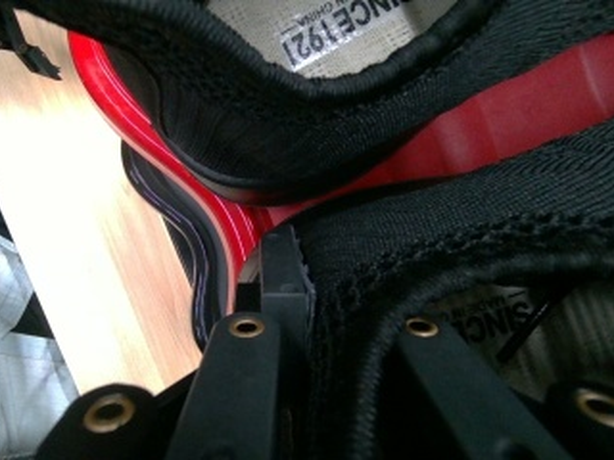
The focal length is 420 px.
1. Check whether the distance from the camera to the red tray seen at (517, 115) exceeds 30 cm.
no
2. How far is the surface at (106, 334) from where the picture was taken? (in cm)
~43.2 cm
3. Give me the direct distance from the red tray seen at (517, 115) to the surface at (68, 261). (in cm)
~43.1 cm
